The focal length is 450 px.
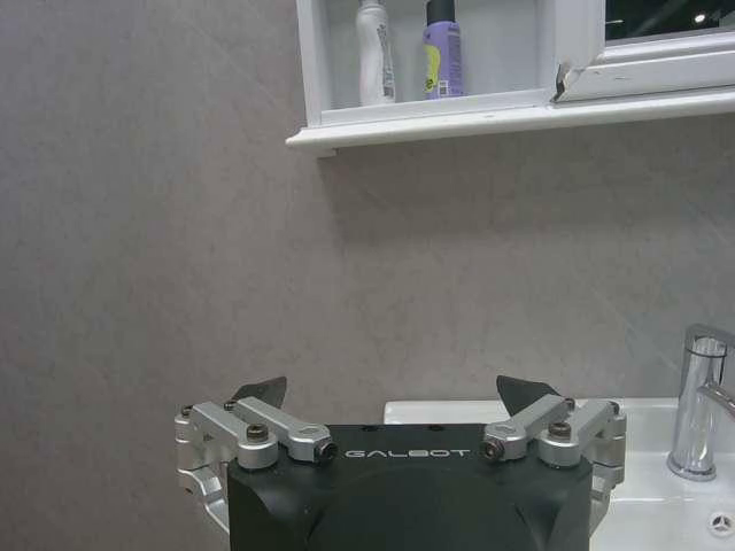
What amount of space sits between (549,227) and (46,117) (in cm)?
71.7

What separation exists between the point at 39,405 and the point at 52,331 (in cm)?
13.6

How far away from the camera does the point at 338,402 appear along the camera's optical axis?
0.666 m

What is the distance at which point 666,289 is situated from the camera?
1.928ft

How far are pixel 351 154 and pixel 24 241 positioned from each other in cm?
52.0

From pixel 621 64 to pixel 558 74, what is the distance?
5.8cm

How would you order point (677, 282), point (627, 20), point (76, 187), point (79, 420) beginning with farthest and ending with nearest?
point (79, 420)
point (76, 187)
point (677, 282)
point (627, 20)

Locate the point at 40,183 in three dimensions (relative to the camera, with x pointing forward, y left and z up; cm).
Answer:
(66.2, 48.5, 14.5)

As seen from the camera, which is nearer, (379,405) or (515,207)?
(515,207)

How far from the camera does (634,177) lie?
0.566 meters

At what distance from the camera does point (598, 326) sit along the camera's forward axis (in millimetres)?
604

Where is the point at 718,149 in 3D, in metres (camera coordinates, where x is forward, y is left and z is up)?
(0.549, -0.426, 0.161)

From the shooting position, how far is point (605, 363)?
0.612 m

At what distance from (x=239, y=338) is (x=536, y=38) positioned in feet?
1.839

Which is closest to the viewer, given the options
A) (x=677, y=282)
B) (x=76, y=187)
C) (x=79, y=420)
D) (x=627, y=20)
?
(x=627, y=20)

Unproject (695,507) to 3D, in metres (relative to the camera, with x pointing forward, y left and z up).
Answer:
(0.503, -0.365, -0.254)

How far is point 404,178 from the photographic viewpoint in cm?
59.4

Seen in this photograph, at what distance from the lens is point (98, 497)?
760 millimetres

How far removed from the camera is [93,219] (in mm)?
663

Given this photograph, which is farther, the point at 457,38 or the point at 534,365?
the point at 534,365

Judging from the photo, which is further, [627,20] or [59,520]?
[59,520]

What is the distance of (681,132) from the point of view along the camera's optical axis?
0.550m

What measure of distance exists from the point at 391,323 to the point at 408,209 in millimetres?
158
